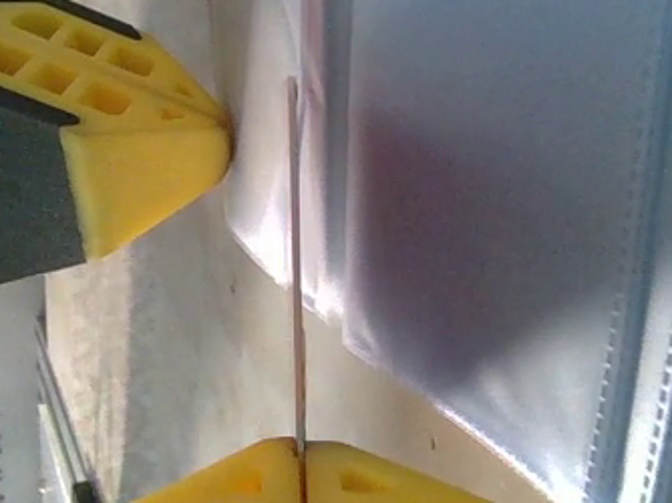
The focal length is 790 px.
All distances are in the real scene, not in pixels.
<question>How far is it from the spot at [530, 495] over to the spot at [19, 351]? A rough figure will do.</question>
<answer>Approximately 61 cm.</answer>
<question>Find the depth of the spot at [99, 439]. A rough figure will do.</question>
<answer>The depth is 42 cm.</answer>
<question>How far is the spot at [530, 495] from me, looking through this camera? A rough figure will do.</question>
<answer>Looks like 11 cm.</answer>
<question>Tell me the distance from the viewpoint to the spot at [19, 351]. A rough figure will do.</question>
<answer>Approximately 65 cm.</answer>
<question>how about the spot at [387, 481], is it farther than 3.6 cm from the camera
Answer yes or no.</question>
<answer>yes</answer>
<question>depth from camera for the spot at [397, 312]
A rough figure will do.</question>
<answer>It's about 13 cm away.</answer>
